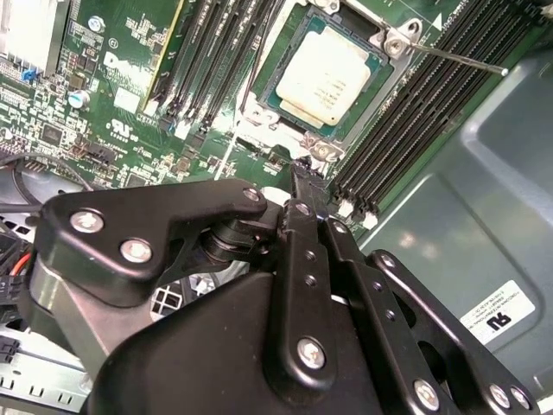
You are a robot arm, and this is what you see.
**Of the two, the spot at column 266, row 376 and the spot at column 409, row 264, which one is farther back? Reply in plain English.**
The spot at column 409, row 264 lies farther out.

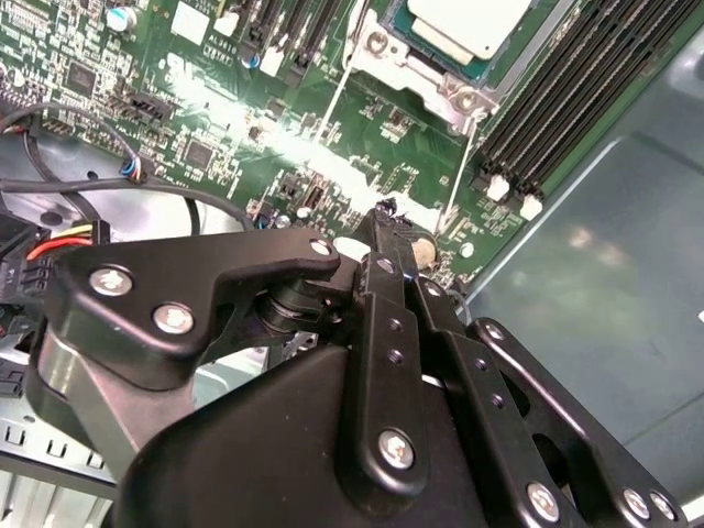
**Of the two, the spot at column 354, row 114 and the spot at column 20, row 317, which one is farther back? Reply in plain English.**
The spot at column 354, row 114 lies farther out.

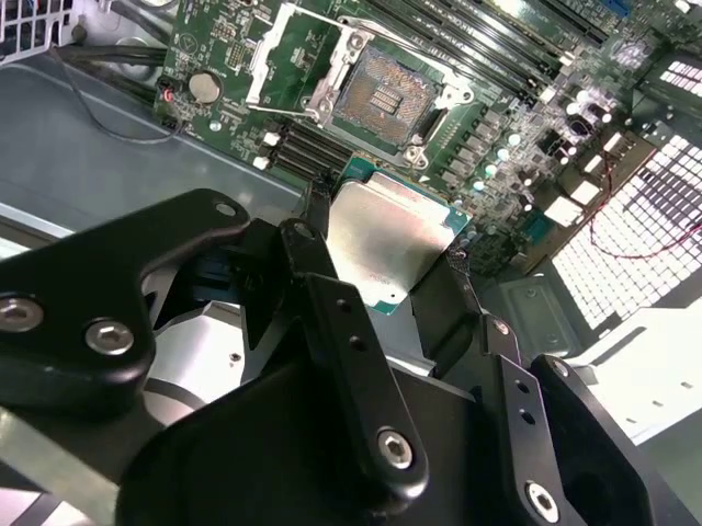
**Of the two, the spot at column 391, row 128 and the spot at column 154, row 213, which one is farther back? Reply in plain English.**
The spot at column 391, row 128 lies farther out.

